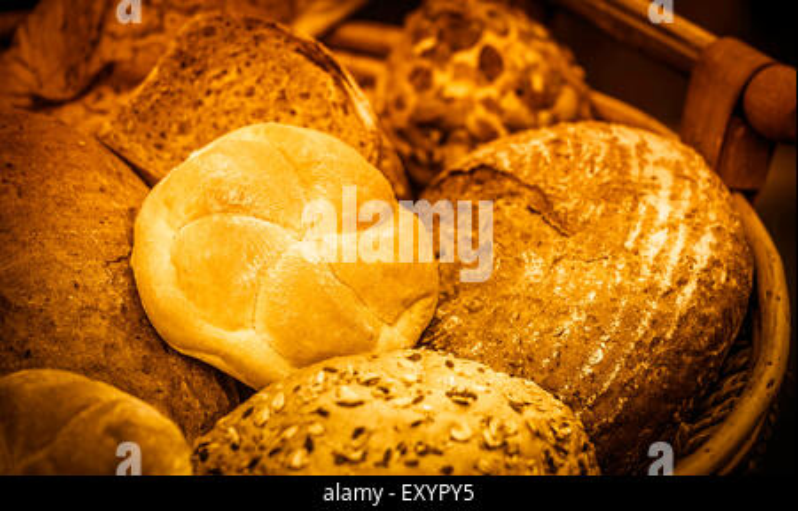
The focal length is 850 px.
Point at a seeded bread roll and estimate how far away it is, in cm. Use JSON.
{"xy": [399, 421], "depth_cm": 24.7}
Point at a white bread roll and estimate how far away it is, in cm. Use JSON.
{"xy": [266, 263], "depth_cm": 27.5}
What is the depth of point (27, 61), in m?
0.376
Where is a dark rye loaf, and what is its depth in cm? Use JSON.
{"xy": [600, 275], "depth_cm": 30.7}
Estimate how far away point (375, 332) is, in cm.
28.6
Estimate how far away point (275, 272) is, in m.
0.275
